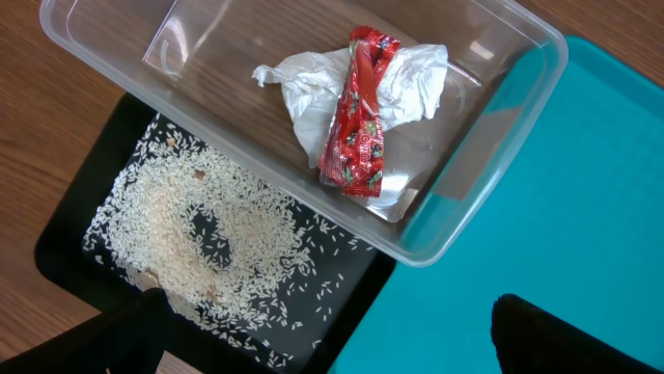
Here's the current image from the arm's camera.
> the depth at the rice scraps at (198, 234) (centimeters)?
I'd estimate 32.0 cm.
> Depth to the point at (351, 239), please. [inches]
Looks like 12.6 in.
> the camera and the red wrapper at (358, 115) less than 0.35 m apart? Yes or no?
yes
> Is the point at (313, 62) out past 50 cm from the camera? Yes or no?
no
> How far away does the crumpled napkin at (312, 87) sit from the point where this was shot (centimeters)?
Maybe 26.7 cm.
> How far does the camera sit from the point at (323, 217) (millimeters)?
The depth is 320 mm.
